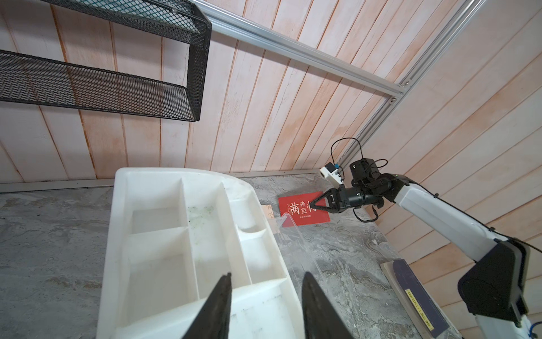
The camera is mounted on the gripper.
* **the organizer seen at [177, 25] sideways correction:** 10 cm to the left
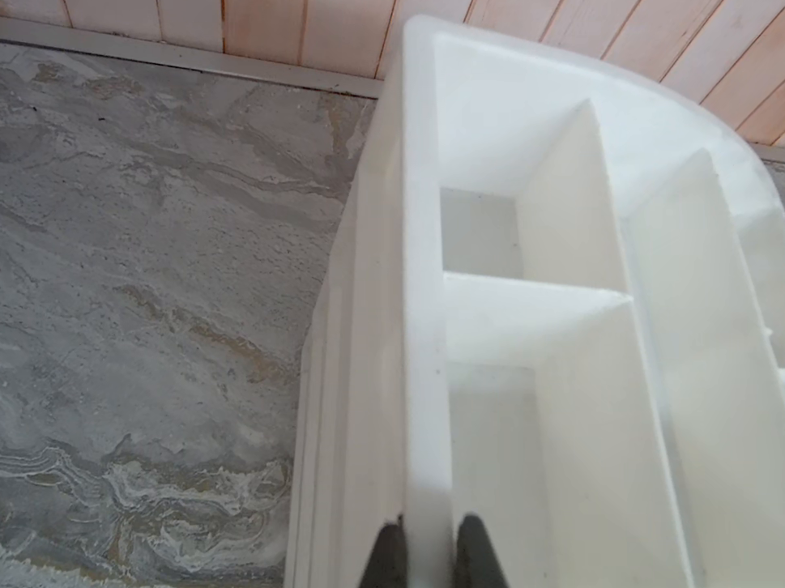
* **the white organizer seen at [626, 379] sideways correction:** 6 cm to the right
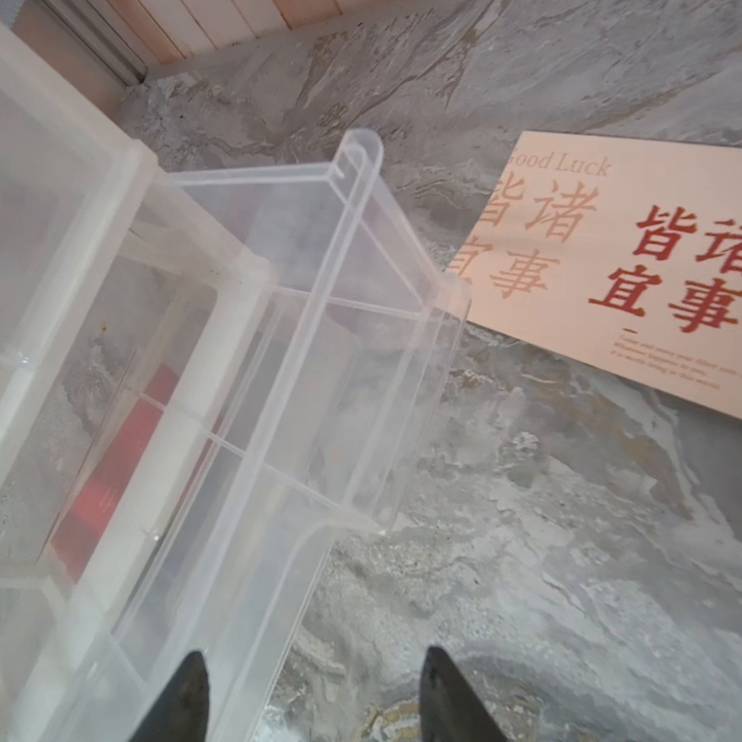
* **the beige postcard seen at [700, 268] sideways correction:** 14 cm to the right
